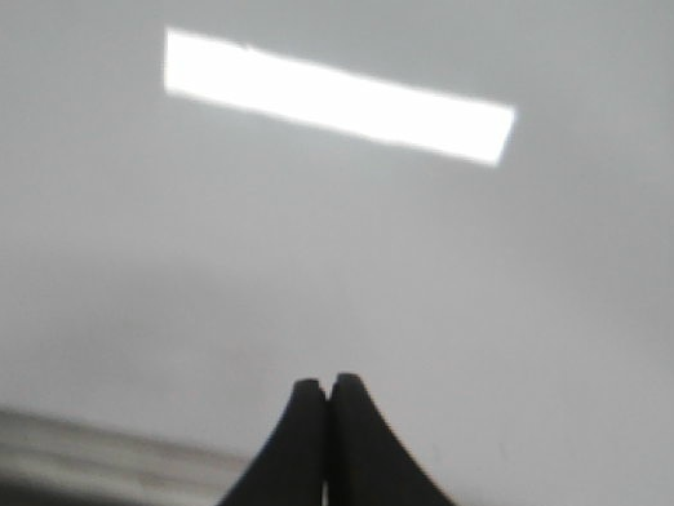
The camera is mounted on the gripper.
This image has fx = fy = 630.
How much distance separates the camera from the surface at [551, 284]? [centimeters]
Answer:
That's 22.2 centimeters.
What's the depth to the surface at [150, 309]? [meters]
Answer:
Estimated at 0.197 meters.
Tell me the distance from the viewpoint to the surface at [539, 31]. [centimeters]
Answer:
Roughly 24.7 centimeters.
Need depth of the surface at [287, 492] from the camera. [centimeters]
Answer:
7.7 centimeters.
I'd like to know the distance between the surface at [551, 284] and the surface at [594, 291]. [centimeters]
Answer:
approx 1.6 centimeters
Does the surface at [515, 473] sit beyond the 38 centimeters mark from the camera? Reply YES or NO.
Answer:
NO
